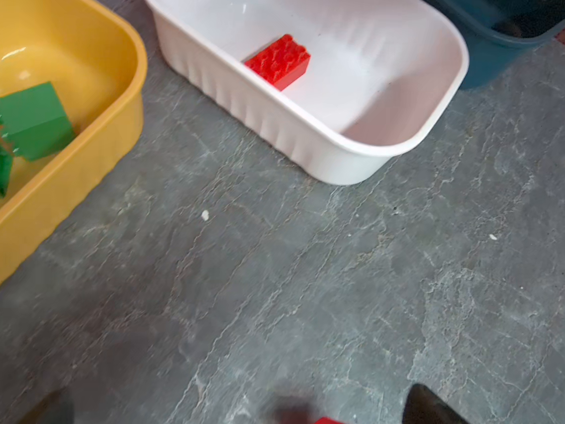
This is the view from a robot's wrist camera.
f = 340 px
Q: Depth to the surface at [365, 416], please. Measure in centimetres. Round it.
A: 22 cm
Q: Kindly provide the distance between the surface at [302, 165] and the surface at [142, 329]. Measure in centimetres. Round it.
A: 16 cm
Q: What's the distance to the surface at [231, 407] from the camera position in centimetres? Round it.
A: 20 cm
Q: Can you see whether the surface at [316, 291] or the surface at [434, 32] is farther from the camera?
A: the surface at [434, 32]
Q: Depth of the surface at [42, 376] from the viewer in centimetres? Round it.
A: 18 cm
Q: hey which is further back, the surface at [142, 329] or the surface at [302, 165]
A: the surface at [302, 165]
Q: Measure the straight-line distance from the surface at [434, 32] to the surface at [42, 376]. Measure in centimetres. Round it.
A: 37 cm
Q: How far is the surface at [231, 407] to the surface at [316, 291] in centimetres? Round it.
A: 9 cm
